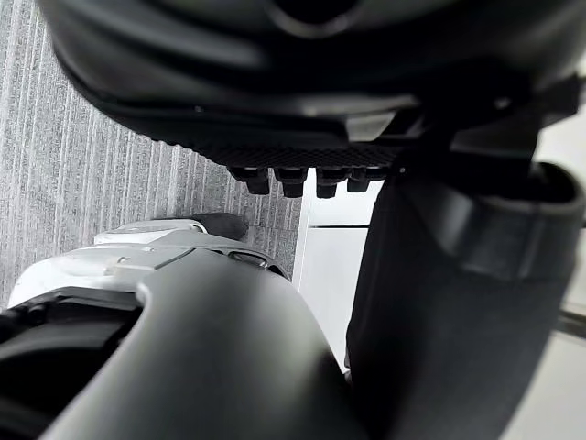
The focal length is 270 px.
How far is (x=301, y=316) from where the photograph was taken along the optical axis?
0.087m

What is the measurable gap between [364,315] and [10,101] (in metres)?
0.787

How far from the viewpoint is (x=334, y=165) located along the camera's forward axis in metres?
0.075

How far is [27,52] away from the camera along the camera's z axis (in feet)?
1.681

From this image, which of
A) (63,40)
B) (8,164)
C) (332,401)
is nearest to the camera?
(63,40)

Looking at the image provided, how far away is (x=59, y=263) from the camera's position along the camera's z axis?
16.4 centimetres

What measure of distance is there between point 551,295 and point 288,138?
2.29 inches

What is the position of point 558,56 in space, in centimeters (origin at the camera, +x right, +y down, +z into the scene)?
(4.2, -2.9, 4.4)

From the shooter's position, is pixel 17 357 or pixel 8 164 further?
pixel 8 164

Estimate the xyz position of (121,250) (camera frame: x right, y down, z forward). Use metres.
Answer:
(-0.101, 0.009, 0.150)

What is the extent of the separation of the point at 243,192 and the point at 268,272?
530 millimetres

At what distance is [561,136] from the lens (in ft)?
0.377

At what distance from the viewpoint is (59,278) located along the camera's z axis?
0.151 meters

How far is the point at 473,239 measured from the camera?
0.148ft

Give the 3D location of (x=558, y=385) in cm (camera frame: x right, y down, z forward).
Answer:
(9.1, 5.5, 9.7)

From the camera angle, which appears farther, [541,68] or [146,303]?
[146,303]

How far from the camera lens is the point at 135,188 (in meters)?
0.571

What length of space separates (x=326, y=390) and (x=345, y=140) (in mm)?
59

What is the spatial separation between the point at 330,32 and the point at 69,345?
0.097 meters

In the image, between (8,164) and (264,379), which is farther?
(8,164)

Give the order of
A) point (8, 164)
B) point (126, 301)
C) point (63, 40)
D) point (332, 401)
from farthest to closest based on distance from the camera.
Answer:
point (8, 164) > point (126, 301) > point (332, 401) > point (63, 40)

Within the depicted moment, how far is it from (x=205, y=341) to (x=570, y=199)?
7.7cm

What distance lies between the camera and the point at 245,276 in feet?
0.322
